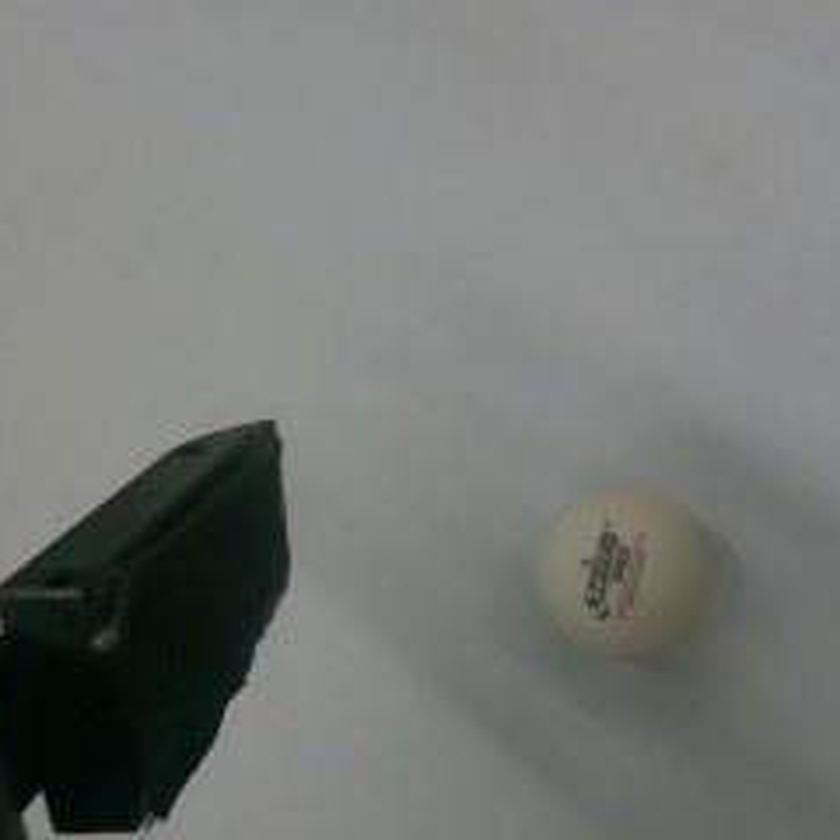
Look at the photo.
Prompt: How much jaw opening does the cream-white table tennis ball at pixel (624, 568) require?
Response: ~3.8 cm.

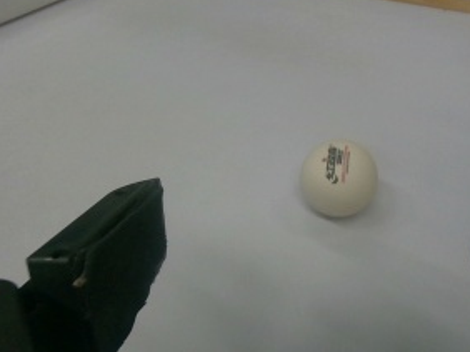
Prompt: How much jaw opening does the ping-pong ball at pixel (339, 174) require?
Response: ~3.8 cm.

